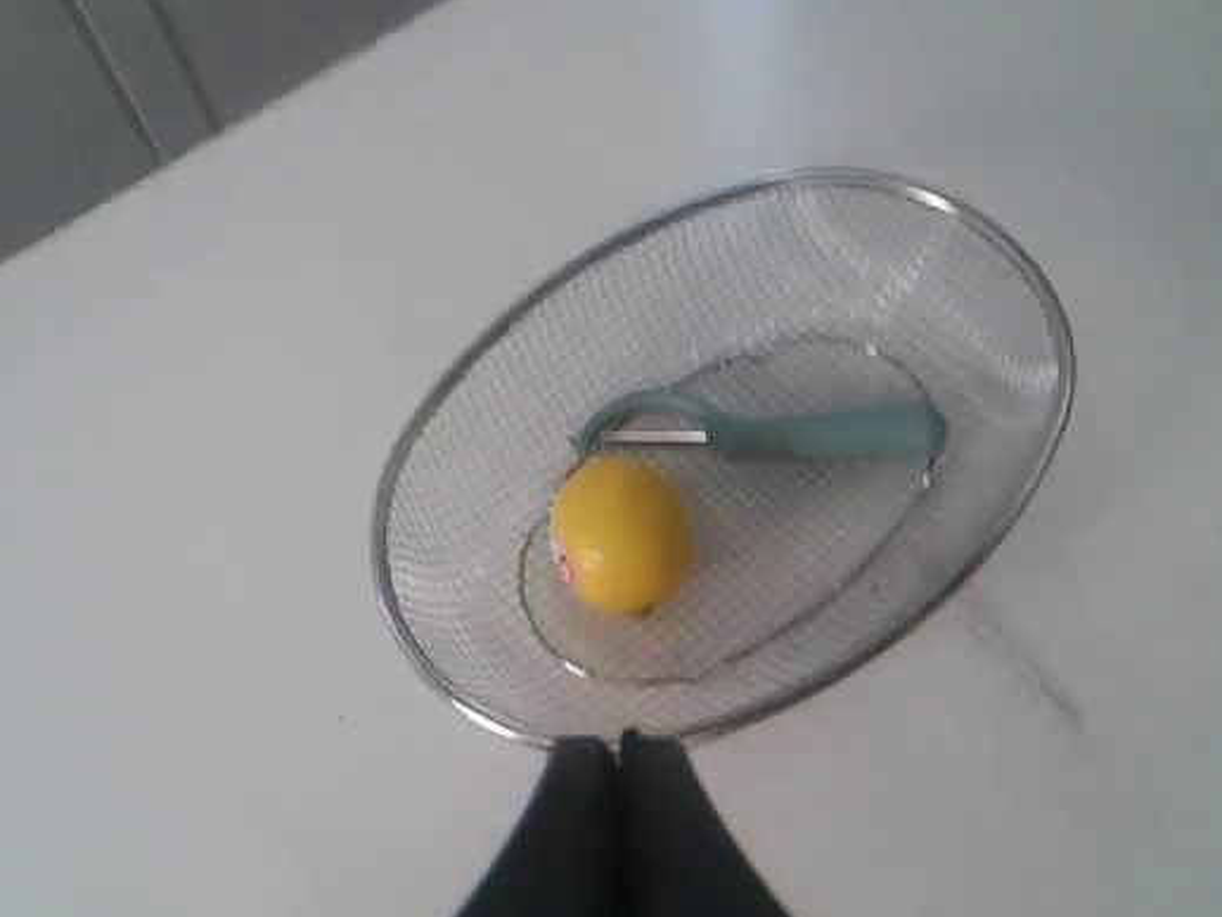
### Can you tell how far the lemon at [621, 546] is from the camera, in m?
approx. 0.455 m

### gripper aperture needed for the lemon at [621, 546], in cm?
approx. 5.5 cm

